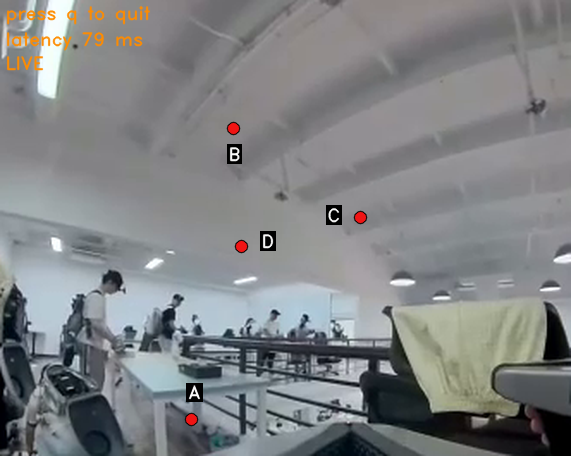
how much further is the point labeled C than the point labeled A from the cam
2.69 m.
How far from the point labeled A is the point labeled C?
4.48 m.
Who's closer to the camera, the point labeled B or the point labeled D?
The point labeled B.
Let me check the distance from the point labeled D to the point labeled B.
1.83 m.
